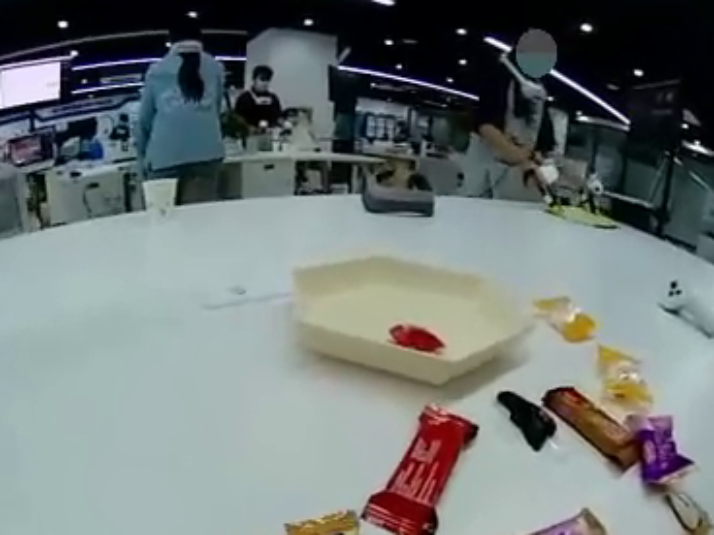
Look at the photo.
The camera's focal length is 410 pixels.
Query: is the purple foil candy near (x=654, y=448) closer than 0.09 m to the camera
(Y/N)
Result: N.
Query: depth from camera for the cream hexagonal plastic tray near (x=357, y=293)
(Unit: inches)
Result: ~16.8 in.
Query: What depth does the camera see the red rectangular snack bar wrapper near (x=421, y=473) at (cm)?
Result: ~18.5 cm.
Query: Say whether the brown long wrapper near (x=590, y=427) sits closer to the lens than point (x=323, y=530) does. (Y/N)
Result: N.
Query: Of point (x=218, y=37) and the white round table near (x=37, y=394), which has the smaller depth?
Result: The white round table near (x=37, y=394).
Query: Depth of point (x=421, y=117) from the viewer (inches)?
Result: ~220.9 in.
